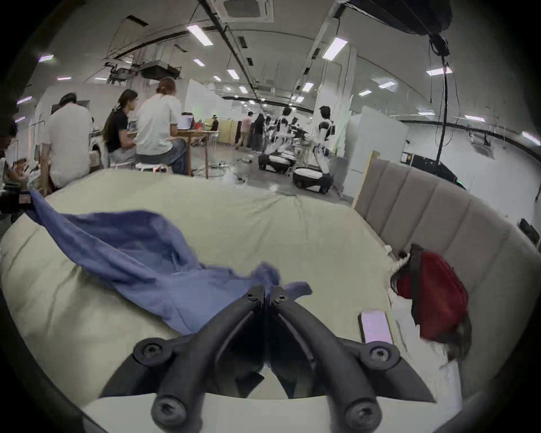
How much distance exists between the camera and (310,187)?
2668mm

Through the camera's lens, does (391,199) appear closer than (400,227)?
No

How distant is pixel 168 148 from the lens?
1.135 metres

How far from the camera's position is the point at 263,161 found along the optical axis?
3.388 meters

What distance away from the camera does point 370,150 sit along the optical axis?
228.6 centimetres

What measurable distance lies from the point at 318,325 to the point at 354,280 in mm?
392

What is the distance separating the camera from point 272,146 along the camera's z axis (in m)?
3.357

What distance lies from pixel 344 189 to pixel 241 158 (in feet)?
9.458

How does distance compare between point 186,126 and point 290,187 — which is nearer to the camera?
point 186,126

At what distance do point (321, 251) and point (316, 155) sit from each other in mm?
2489

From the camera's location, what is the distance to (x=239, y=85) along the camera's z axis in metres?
5.738

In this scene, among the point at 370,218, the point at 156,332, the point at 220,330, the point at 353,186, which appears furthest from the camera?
the point at 353,186

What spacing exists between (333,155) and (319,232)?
284.3cm

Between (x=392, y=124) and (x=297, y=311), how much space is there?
3269 mm

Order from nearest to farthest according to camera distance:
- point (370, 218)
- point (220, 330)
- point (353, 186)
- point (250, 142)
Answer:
point (220, 330) → point (370, 218) → point (353, 186) → point (250, 142)

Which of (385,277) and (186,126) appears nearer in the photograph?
(385,277)

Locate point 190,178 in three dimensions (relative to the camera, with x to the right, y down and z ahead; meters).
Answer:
(-0.468, -0.227, 0.855)

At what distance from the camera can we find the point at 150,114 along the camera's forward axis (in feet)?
2.913

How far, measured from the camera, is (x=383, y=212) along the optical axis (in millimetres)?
612

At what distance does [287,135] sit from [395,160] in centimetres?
221.3

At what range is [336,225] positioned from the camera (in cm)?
65.1

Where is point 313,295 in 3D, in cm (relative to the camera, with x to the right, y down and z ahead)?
(9.6, 17.4, 32.1)

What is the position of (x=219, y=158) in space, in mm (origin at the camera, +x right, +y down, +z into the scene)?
(-1326, -1524, 3912)
